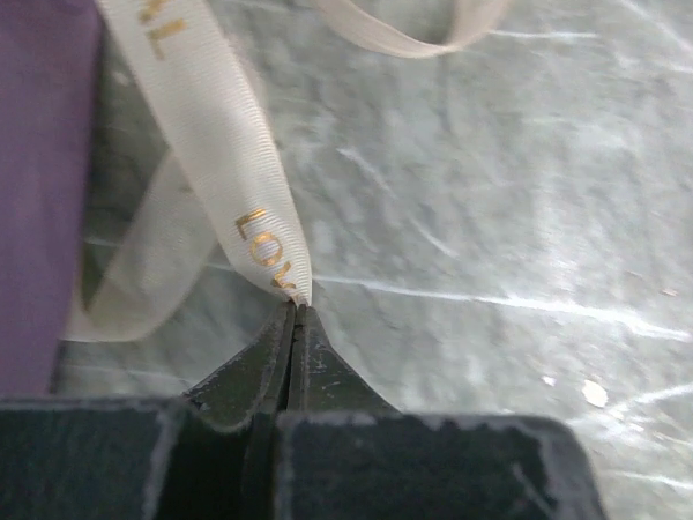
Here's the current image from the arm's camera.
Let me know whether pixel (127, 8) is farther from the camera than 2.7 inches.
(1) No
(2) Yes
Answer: 2
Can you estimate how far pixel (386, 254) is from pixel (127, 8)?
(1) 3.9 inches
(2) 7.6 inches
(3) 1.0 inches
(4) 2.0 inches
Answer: 1
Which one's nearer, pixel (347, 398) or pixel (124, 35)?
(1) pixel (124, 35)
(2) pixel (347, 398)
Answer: 2
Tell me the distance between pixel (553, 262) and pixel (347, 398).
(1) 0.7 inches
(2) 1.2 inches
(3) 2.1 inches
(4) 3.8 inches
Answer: 4
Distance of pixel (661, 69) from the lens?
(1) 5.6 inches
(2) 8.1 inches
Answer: 1
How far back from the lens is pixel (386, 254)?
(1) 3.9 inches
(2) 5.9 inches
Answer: 2
